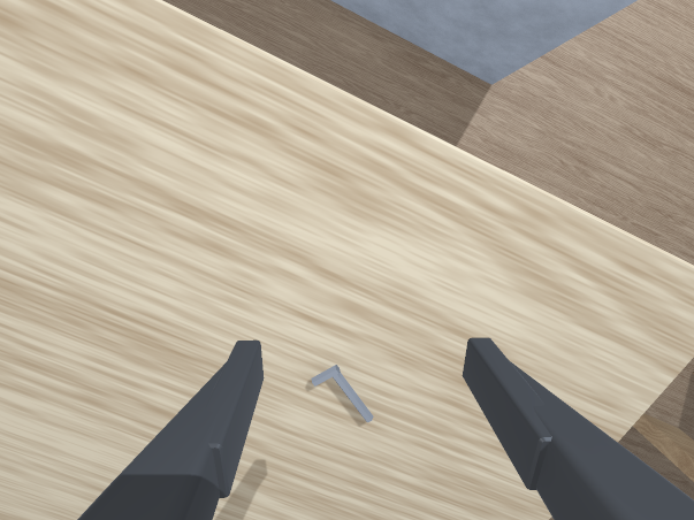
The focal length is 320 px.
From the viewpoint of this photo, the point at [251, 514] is 26.1 cm away.
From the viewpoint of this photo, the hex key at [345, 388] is 22.0 cm away.
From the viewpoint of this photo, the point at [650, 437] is 113.5 cm away.
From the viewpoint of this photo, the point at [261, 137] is 18.0 cm away.
